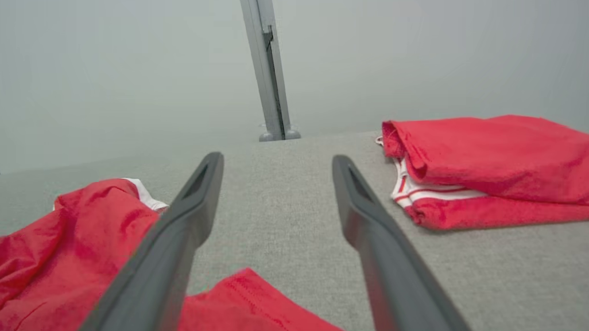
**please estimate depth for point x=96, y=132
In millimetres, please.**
752 mm

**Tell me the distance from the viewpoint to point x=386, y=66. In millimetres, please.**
617 mm

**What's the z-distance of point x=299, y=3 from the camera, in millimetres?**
556 mm

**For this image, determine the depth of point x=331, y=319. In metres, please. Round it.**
0.19 m

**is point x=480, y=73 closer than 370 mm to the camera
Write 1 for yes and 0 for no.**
0

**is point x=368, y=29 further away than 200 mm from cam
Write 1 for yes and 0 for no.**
1

